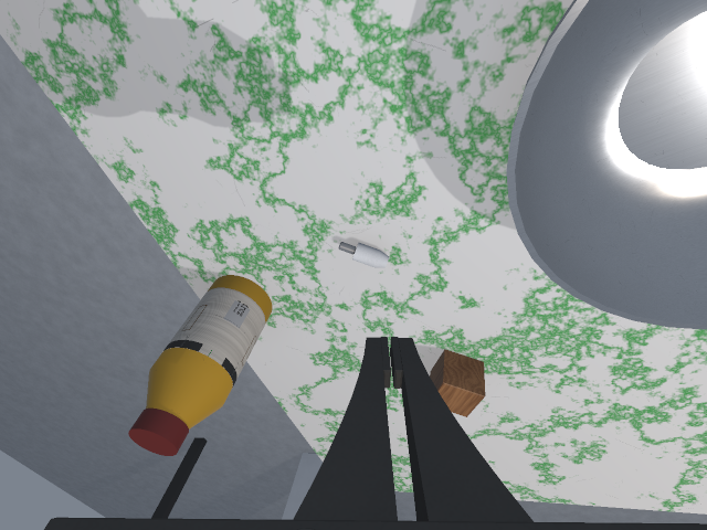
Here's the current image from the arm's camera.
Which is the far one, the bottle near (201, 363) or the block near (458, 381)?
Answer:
the block
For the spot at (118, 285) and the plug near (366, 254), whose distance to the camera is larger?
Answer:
the spot at (118, 285)
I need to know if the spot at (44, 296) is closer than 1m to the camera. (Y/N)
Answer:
N
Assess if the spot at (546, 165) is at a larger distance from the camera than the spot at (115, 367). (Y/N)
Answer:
N
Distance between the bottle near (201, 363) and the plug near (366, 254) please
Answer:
0.123m
